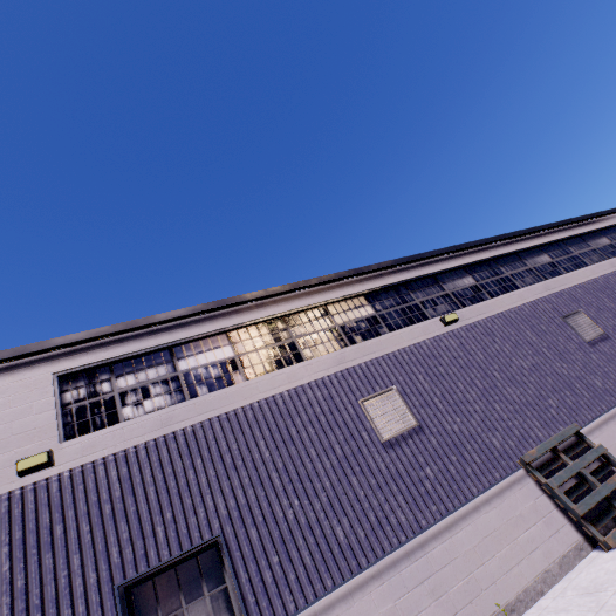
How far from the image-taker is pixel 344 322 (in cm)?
969

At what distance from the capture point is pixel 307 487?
686 centimetres

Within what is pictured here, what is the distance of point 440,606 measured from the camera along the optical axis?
19.7ft

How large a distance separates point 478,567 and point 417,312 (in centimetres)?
592

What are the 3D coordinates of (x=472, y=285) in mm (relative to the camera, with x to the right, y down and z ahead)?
(5166, -693, 11473)

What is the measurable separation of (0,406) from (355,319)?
7.48m

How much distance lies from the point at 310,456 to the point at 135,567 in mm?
3216

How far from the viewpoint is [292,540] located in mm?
6294

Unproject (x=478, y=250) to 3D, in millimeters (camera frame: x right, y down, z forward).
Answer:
(5810, -1945, 12456)

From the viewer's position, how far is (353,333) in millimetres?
9505

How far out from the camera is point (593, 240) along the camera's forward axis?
14420mm

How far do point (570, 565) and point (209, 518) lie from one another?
21.7 feet

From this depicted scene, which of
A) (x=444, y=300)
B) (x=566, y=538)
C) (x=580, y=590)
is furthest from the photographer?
(x=444, y=300)

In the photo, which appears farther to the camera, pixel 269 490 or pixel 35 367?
pixel 35 367

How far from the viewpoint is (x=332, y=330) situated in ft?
31.0

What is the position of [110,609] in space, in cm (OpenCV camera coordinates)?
(-279, 429, 545)

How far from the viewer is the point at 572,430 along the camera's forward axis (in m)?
8.21

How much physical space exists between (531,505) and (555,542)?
2.26ft

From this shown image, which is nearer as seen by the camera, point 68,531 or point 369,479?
point 68,531

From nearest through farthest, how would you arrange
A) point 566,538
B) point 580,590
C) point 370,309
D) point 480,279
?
1. point 580,590
2. point 566,538
3. point 370,309
4. point 480,279

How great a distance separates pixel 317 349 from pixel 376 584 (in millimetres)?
4683

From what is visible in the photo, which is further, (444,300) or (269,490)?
(444,300)

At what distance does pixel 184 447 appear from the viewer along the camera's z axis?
6.99m
